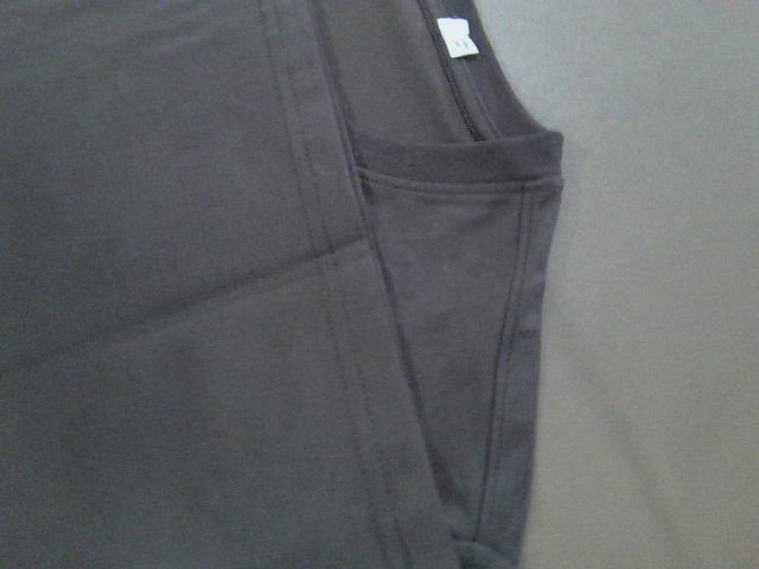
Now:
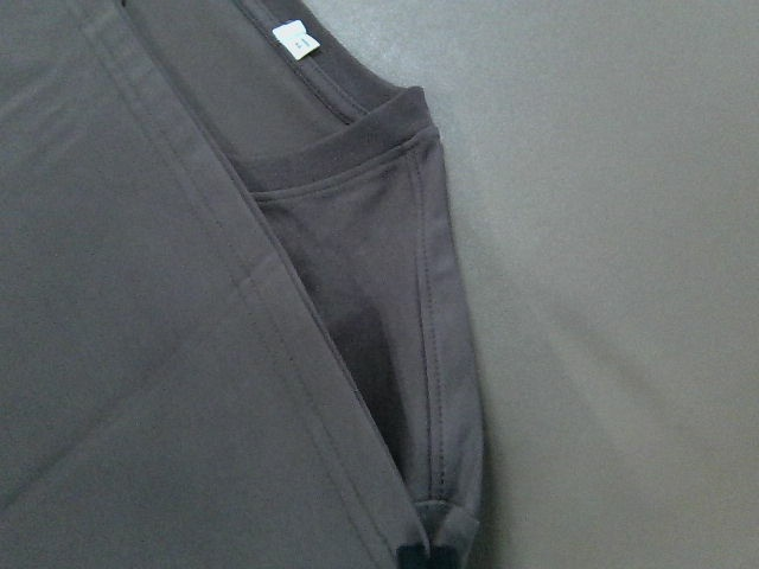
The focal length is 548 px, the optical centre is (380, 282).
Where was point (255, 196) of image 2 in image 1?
[359, 171]
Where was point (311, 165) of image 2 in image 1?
[427, 164]
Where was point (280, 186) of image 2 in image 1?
[388, 172]
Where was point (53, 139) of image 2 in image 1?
[174, 29]
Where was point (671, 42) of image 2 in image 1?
out of view
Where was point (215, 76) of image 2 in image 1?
[361, 37]
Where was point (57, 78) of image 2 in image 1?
out of view
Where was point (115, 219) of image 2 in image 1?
[209, 136]
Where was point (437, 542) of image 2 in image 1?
out of view
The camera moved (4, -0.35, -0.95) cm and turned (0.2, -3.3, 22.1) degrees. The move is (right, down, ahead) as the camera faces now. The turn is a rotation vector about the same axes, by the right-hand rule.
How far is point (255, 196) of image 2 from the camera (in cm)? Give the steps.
Match in image 1: (359, 171)
Lens distortion: small
Without the rotation = (359, 171) rotated by (-0.2, 3.3, -22.1) degrees = (350, 183)
Parallax in x = 350 - 255 = 95 px
Pixels from centre = 350 - 380 = -30 px
Depth = (focal length * move right - pixels from centre * move ahead) / parallax = (548 * 4 - (-30) * (-0.95)) / 95 = (2192 - 28.5) / 95 = 2163.5 / 95 = 22.8 cm
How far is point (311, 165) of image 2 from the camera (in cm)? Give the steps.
Match in image 1: (427, 164)
Lens distortion: small
Without the rotation = (427, 164) rotated by (-0.2, 3.3, -22.1) degrees = (410, 150)
Parallax in x = 410 - 311 = 99 px
Pixels from centre = 410 - 380 = 30 px
Depth = (focal length * move right - pixels from centre * move ahead) / parallax = (548 * 4 - 30 * (-0.95)) / 99 = (2192 - (-28.5)) / 99 = 2220.5 / 99 = 22.4 cm
